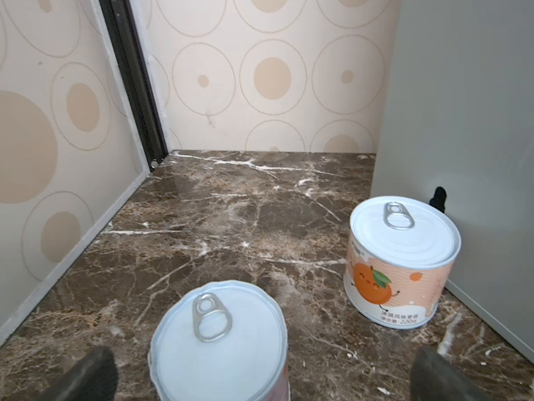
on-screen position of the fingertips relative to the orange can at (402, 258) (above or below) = below
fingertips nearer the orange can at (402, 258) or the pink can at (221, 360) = the pink can
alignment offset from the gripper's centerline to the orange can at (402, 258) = 96 mm to the right and 38 mm down
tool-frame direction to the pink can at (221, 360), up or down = down
